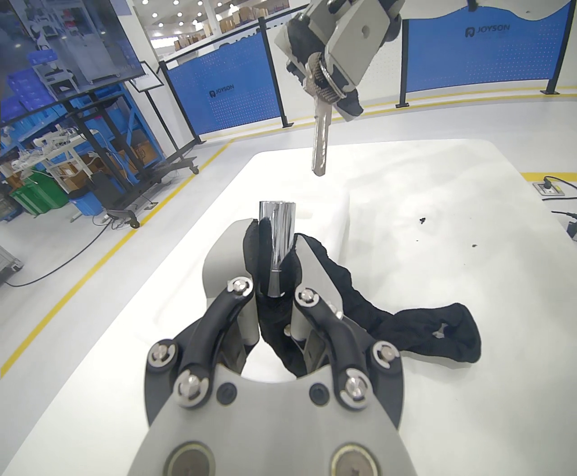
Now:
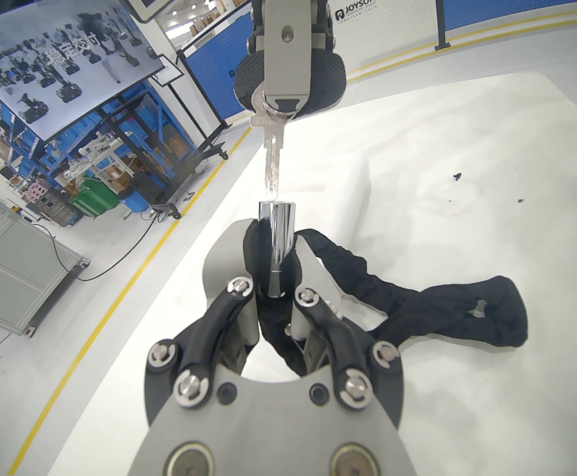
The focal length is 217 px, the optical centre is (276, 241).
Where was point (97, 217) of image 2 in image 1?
[39, 216]
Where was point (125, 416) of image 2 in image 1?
[80, 447]
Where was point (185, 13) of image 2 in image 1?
[172, 27]
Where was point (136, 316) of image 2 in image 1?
[73, 332]
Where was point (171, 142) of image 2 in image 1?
[139, 148]
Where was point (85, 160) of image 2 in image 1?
[39, 152]
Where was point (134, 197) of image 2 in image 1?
[87, 198]
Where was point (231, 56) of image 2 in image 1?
[214, 77]
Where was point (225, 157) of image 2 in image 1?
[195, 172]
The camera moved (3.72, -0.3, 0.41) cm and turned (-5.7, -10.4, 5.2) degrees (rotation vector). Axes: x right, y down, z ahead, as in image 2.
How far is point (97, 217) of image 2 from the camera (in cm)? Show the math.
Same point in image 1: (39, 216)
Lens distortion: too large to triangulate
Depth by eye ≈ 385.3 cm
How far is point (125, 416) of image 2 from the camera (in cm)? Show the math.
Same point in image 1: (80, 447)
Lens distortion: too large to triangulate
Depth by eye ≈ 23.8 cm
